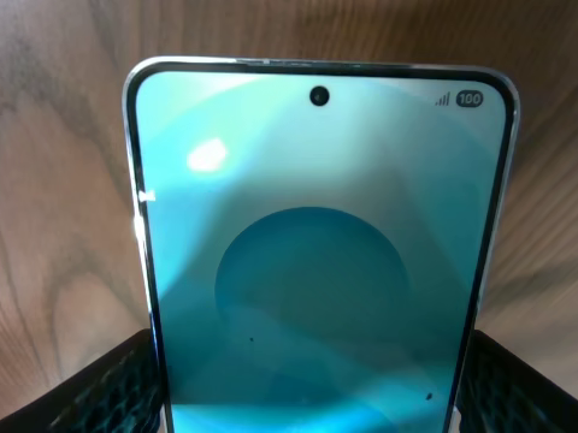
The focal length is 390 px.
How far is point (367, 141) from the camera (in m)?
0.071
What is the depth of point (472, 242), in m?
0.078
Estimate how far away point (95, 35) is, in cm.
13.9
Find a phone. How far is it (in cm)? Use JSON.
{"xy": [319, 167], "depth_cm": 7.3}
